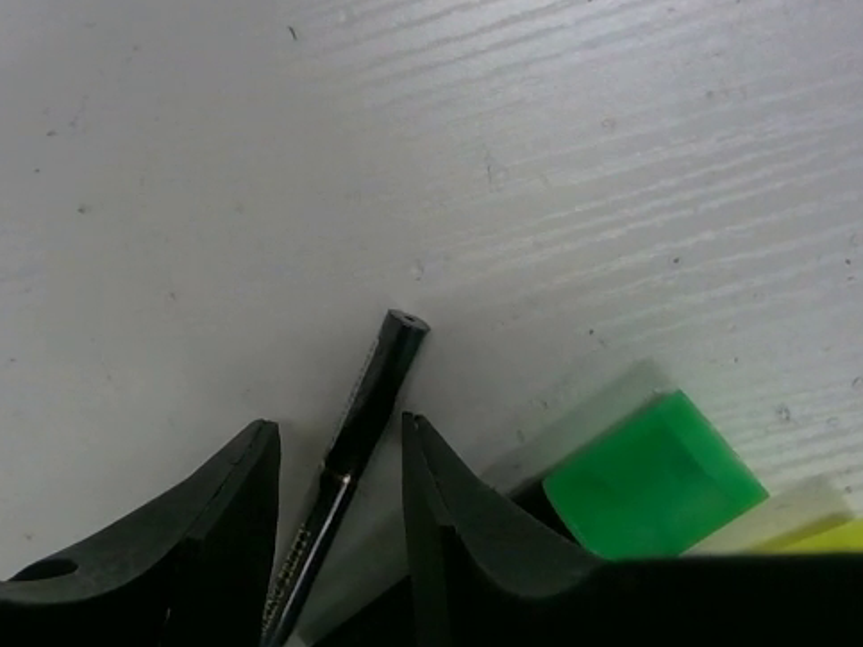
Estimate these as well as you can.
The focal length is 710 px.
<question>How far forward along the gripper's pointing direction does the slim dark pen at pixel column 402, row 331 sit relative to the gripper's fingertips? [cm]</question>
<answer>Looks like 1.3 cm.</answer>
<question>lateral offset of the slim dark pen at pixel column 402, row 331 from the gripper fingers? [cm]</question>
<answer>1.3 cm to the right, more or less.</answer>
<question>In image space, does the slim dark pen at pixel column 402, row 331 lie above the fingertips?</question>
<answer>Yes.</answer>
